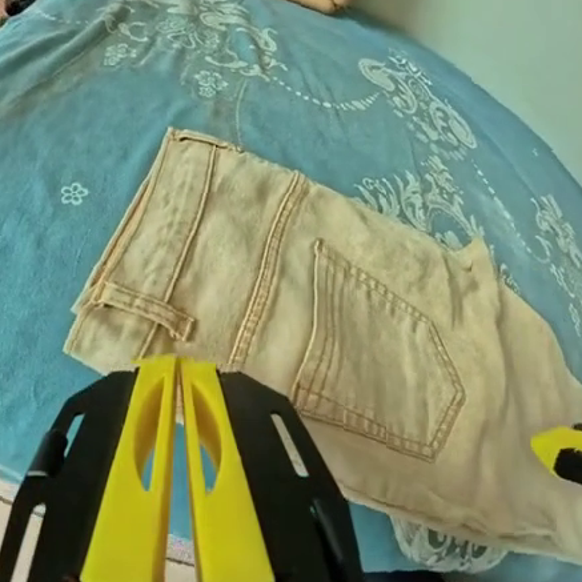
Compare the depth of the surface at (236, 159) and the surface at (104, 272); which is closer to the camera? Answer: surface at (104, 272)
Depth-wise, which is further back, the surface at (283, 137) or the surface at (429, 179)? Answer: surface at (429, 179)
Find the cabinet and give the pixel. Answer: Not in this picture
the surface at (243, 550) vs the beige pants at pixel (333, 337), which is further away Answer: beige pants at pixel (333, 337)
